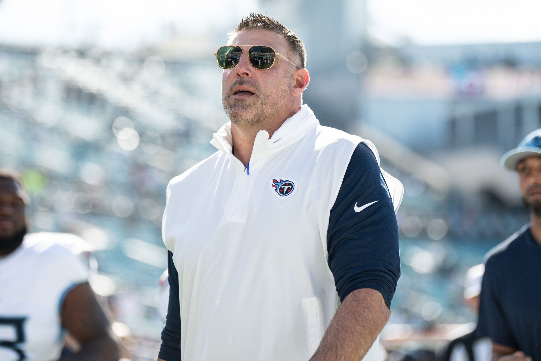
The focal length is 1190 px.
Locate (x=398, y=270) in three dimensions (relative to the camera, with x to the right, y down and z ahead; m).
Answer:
(0.35, 0.24, 3.22)

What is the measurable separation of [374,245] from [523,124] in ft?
159

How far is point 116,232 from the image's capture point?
28.1 m

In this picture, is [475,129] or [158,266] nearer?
[158,266]

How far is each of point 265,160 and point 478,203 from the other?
153ft

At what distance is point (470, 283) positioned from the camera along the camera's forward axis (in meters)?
7.79

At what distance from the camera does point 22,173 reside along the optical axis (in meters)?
30.4

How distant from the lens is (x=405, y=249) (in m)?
34.7

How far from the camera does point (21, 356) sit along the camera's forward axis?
18.4 ft

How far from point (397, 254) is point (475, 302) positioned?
4.64 m

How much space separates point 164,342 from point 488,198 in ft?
155

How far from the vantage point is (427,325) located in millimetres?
22781

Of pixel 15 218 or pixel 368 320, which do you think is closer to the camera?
pixel 368 320

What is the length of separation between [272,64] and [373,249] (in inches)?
44.0

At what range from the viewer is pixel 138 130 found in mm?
38469

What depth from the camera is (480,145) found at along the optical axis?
51687 mm

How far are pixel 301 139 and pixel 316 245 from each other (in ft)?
1.77

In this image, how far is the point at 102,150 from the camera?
3550 centimetres

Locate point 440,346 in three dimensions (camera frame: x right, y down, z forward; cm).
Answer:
(178, 174, 1248)

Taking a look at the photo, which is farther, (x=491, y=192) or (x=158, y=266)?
(x=491, y=192)

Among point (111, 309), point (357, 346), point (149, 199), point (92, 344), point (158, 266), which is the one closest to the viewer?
point (357, 346)

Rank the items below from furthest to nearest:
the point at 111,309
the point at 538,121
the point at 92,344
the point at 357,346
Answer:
the point at 538,121, the point at 111,309, the point at 92,344, the point at 357,346

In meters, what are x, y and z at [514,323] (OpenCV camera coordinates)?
(1.05, 0.62, 5.15)
